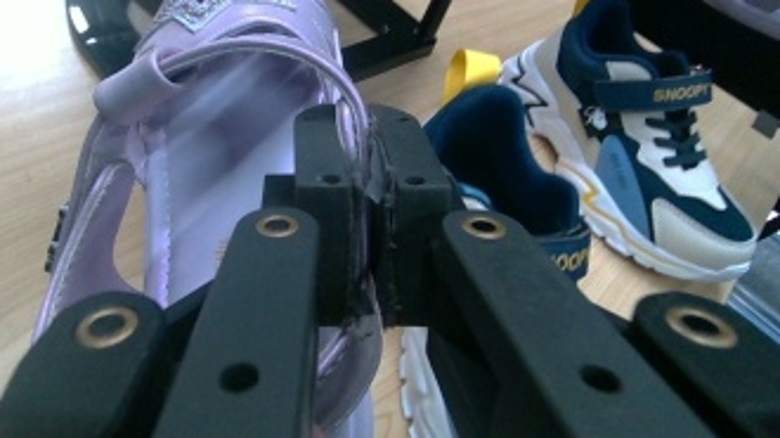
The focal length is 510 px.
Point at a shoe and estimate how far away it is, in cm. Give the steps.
Pixel: (608, 93)
Edges: (570, 22), (731, 279)
Apparent span = √((731 − 570)² + (279 − 22)²) = 303 px
Actual span ≈ 19.8 cm
Distance = focal length × actual span ÷ apparent span = 510 × 19.8 ÷ 303 = 33.3 cm
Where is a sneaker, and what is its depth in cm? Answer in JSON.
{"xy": [476, 133], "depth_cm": 26.4}
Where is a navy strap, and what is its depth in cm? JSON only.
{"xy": [667, 93], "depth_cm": 32.7}
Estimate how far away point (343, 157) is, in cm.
9.3
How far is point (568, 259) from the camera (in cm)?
21.0
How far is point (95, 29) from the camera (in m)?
0.35
